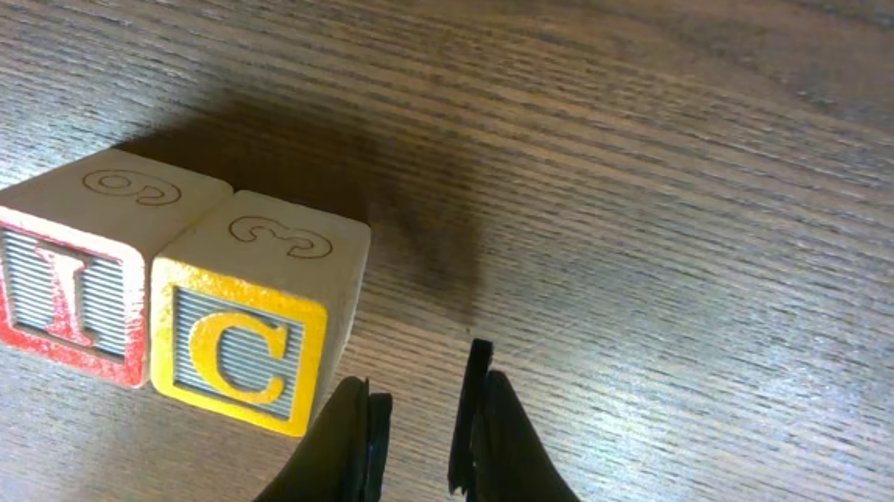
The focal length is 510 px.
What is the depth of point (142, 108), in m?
0.101
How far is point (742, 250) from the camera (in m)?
0.091
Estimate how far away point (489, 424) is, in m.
0.072
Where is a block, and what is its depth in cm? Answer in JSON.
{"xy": [78, 226], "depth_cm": 8.0}
